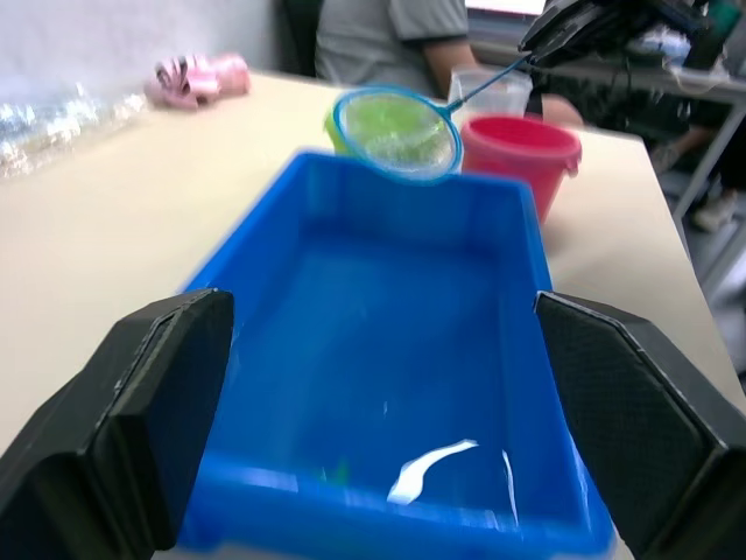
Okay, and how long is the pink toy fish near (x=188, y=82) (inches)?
6.4 in

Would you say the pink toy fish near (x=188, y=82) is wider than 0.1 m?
no

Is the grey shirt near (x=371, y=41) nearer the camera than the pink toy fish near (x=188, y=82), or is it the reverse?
the pink toy fish

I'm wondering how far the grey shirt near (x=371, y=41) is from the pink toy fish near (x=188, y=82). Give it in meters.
0.466 m

